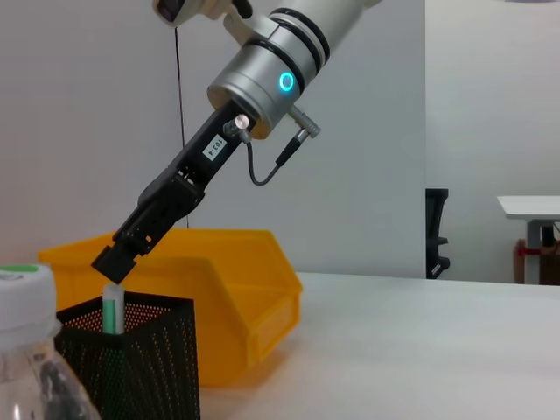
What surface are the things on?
They are on a smooth white tabletop.
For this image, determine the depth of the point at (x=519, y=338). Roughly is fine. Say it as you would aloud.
Fifty-six centimetres.
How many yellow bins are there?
One.
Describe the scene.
A silver and black robot arm reaches down to a green and white stick-like object at a black mesh holder on a white table. A yellow plastic bin stands behind the holder, and part of a clear bottle with a white cap is at the lower left. Pale panels and a white wall fill the background.
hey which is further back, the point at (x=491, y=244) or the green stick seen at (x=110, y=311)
The point at (x=491, y=244).
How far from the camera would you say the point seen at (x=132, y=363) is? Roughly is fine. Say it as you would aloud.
Thirty-one centimetres.
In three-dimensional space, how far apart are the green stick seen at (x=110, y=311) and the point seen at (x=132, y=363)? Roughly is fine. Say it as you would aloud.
Six centimetres.
